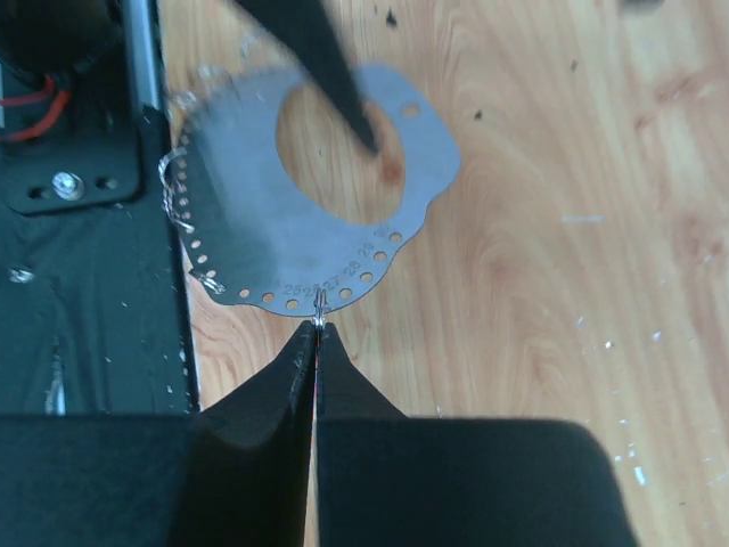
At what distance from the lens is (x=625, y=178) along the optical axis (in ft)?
0.890

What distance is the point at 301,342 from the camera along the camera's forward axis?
12.4cm

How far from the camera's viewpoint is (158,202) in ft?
0.831

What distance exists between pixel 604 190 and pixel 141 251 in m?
0.248

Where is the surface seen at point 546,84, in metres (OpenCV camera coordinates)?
(0.101, -0.105, 0.277)

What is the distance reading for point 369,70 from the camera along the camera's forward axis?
0.895ft

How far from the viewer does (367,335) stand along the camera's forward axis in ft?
0.823

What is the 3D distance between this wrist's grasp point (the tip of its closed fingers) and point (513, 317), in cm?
14.1

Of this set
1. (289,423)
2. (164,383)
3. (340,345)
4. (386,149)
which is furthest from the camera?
(386,149)

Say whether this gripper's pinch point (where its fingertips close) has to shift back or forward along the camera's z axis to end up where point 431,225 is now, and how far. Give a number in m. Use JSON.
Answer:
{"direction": "forward", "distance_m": 0.113}

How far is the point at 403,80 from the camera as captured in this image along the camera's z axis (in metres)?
0.272

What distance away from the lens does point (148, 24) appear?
10.51 inches

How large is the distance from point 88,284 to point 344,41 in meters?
0.191

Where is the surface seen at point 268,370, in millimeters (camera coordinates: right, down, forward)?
(-20, 21, 103)

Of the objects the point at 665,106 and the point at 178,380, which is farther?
the point at 665,106

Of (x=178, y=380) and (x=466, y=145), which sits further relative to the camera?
(x=466, y=145)

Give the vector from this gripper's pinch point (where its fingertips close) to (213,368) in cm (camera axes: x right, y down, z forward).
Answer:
(-6.2, 3.0, 9.6)

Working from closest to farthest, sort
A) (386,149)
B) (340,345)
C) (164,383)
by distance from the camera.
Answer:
(340,345)
(164,383)
(386,149)

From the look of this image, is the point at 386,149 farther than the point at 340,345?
Yes

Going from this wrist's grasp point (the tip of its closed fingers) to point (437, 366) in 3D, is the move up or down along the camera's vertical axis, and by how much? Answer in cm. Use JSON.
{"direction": "down", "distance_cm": 2.8}

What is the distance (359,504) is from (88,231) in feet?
0.864

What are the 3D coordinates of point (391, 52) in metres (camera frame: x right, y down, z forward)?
(0.015, -0.124, 0.274)

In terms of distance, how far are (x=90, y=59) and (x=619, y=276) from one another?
301mm

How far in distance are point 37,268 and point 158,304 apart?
0.066 meters

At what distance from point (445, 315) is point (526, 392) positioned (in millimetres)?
56

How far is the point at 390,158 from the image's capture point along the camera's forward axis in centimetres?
26.5

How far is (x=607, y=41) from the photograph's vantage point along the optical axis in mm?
283
